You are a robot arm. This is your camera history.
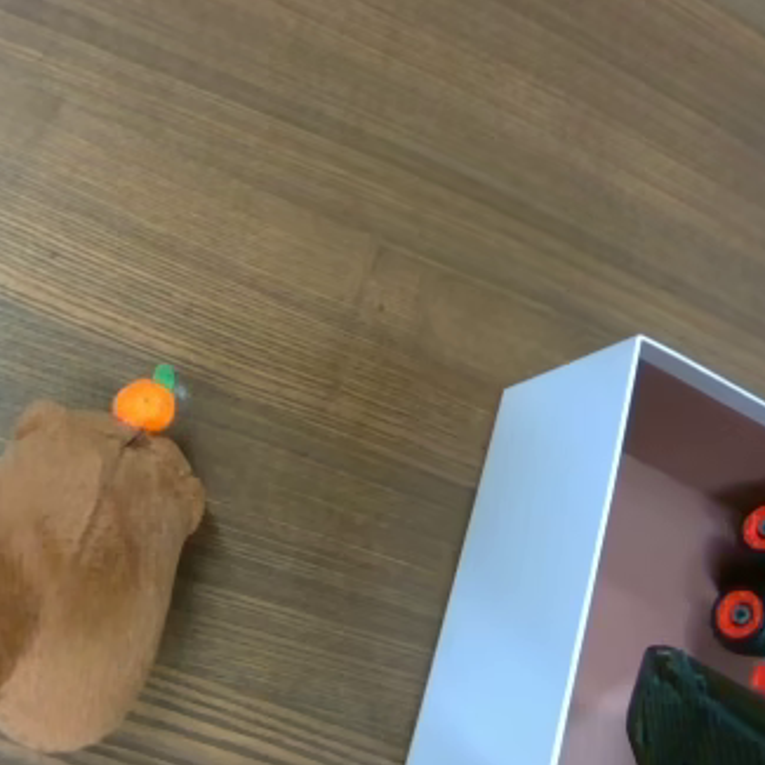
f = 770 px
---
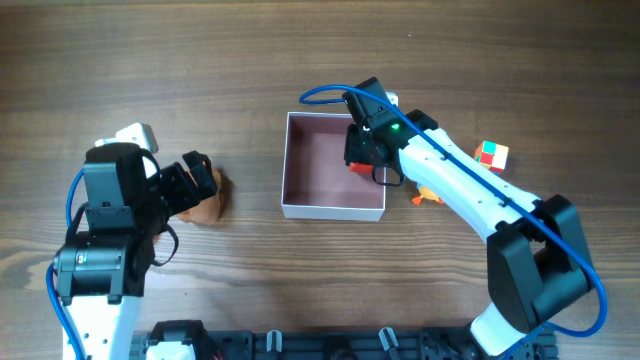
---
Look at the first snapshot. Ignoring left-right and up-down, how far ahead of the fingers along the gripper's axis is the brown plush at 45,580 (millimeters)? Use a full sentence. Only counting the approach direction, the brown plush at 45,580 is forward of the fingertip plane by 106 millimetres.
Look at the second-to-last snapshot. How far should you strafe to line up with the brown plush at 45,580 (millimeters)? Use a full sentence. For the fingers to line up with the brown plush at 45,580, the hand should shift 64 millimetres to the left.
